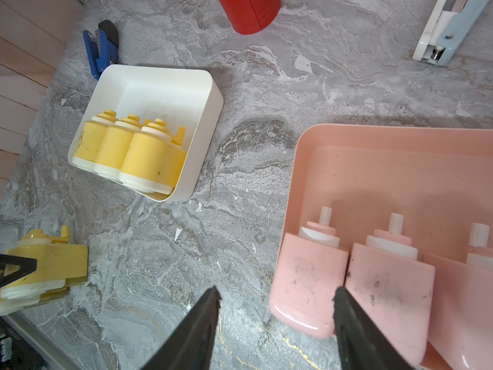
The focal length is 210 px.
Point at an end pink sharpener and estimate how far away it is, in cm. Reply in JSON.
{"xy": [310, 271], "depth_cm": 15.8}
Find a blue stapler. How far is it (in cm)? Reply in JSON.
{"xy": [101, 45], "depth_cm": 43.8}
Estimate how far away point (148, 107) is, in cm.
38.2
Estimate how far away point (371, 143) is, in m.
0.229
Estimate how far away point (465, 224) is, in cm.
19.7
